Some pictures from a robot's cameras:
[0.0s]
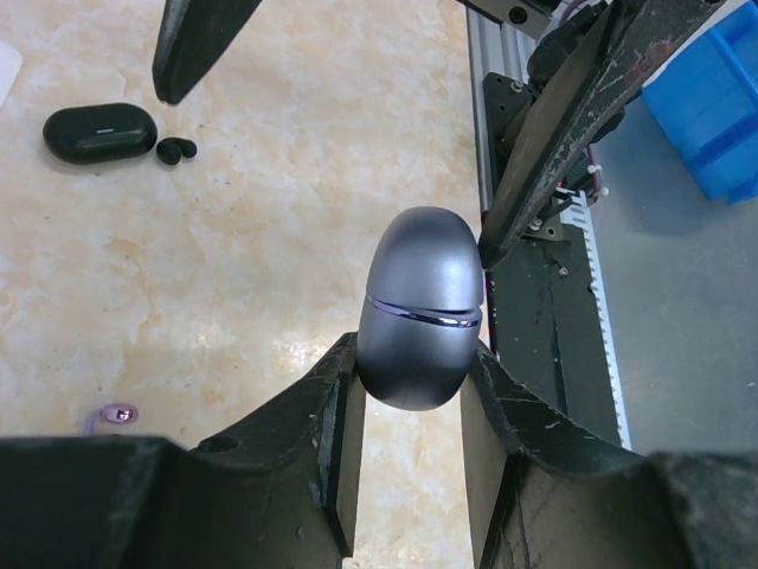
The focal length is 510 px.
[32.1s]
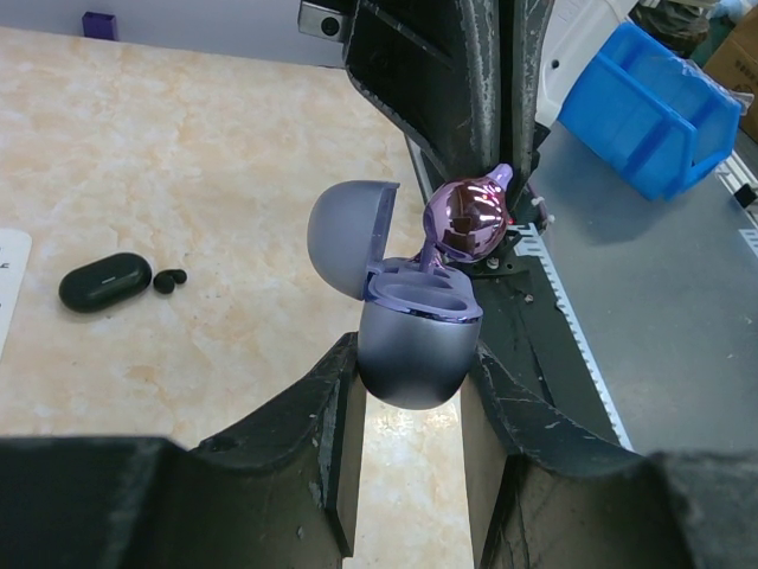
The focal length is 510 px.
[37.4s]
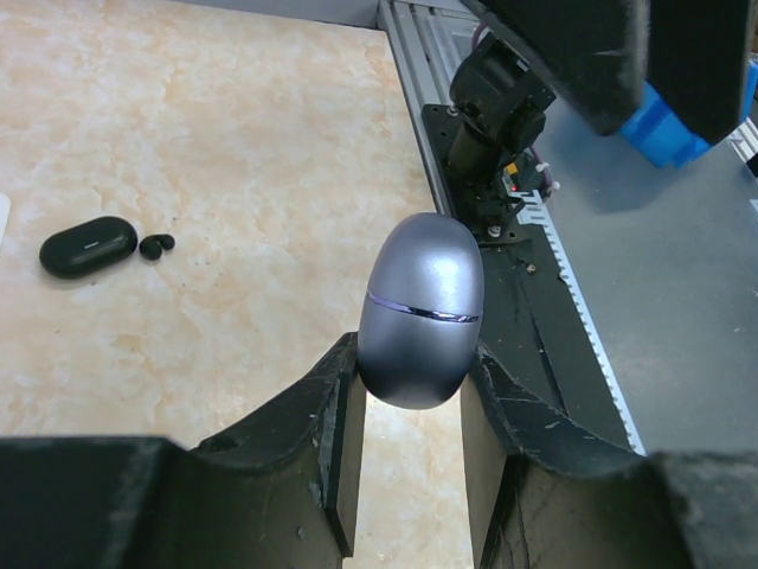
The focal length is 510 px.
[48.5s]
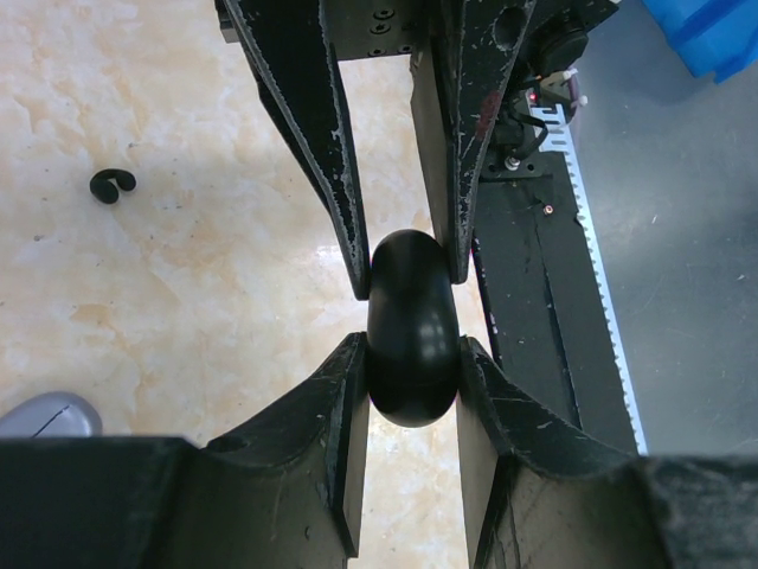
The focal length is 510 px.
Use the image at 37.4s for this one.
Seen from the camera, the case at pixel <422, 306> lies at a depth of 107 mm.
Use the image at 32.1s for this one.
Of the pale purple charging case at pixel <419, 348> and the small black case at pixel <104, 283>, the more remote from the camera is the small black case.
